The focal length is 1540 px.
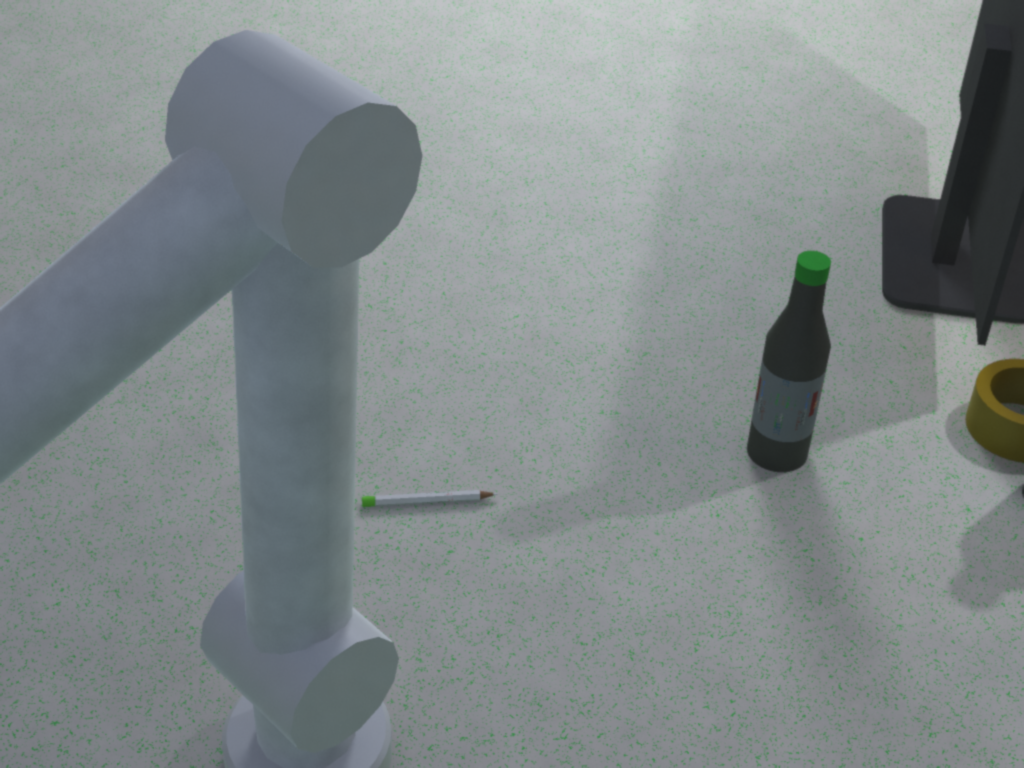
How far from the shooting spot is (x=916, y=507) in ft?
4.774

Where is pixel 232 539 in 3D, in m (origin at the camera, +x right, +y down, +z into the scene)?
(-0.254, 0.141, 1.397)

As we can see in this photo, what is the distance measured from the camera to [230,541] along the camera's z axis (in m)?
1.395

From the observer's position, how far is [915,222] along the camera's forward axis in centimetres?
180.3

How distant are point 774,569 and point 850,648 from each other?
4.14 inches

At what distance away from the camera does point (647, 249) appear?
1762mm

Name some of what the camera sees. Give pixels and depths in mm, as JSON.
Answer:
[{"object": "pencil", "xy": [425, 498], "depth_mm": 1433}]

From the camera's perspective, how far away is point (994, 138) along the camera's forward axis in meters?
1.602

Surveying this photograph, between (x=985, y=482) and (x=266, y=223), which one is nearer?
(x=266, y=223)

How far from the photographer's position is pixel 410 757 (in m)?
1.223

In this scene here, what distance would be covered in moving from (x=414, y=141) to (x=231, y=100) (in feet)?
0.339

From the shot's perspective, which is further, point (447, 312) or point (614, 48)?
point (614, 48)

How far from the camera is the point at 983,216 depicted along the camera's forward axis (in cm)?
160.1

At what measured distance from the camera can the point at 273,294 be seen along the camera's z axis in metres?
0.894

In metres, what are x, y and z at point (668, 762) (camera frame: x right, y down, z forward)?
(0.125, 0.302, 1.226)

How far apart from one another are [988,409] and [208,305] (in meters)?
0.887

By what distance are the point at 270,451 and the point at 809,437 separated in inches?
26.20

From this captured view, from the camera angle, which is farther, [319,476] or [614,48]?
[614,48]
